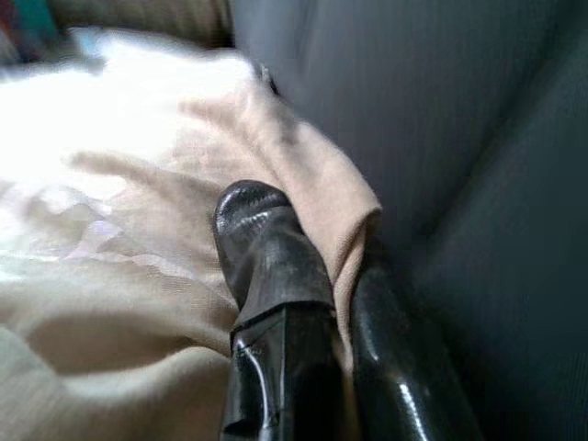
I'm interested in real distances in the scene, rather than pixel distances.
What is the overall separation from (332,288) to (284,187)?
0.043 metres

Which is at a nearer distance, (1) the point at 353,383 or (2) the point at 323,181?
(1) the point at 353,383

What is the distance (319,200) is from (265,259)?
2.3 centimetres

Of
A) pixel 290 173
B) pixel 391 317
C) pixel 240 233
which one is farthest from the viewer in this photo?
pixel 290 173

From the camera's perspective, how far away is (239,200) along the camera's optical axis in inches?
3.62

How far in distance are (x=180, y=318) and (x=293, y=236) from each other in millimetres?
30

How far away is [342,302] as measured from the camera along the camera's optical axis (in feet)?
0.197

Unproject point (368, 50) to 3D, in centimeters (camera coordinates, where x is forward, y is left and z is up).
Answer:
(19.3, -3.9, 8.8)

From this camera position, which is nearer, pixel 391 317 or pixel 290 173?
pixel 391 317

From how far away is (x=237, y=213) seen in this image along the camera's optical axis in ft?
0.291

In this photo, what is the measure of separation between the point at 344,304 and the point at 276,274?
0.042ft

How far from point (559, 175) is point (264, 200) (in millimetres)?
96

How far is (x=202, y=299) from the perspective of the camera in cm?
8.3

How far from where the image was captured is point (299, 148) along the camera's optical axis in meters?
0.122

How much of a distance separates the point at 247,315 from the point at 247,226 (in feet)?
0.086

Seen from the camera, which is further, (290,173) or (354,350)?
(290,173)

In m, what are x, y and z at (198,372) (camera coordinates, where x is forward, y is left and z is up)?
(0.068, 0.018, -0.029)

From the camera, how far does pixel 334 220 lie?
74 mm

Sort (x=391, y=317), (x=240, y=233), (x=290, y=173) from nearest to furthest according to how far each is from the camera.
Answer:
(x=391, y=317), (x=240, y=233), (x=290, y=173)

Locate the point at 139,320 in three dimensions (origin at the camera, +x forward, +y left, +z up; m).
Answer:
(0.076, 0.032, -0.021)

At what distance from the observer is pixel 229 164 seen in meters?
0.123

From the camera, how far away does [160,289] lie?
0.271 ft

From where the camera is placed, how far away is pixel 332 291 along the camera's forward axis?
6.2 centimetres
